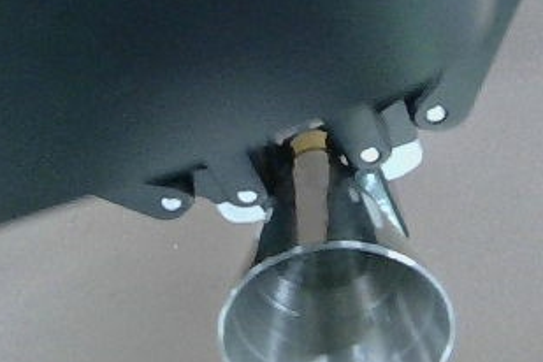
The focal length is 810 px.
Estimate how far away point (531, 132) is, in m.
0.358
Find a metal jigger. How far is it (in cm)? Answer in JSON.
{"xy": [334, 324], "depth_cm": 18.8}
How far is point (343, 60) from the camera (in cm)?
7.5
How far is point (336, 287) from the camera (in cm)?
19.4
